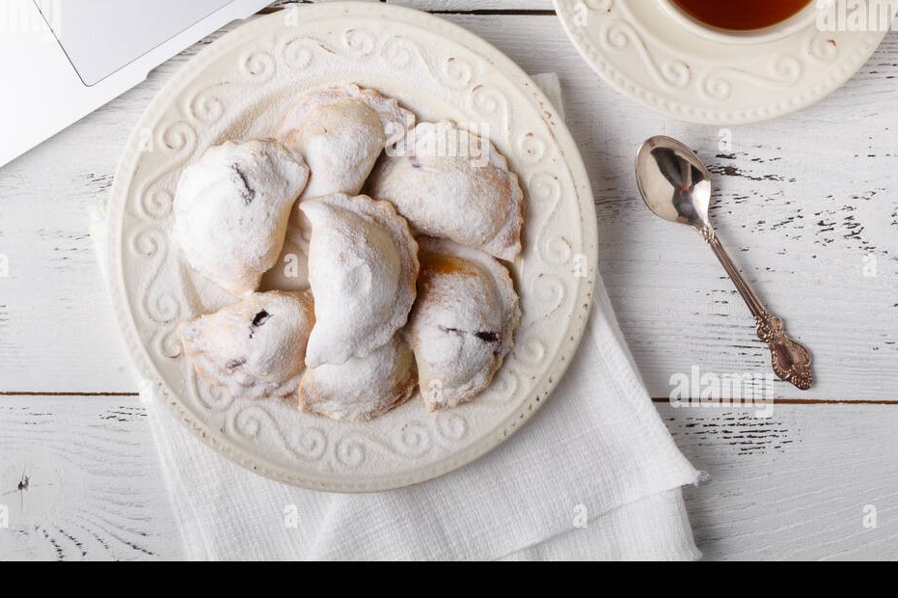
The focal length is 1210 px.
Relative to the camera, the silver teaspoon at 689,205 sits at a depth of 59.2 centimeters.
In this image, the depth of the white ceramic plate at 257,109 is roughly 56.5 centimeters.
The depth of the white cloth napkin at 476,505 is 58.7 centimeters.
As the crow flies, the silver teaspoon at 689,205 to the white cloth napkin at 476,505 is 17.9 centimeters.
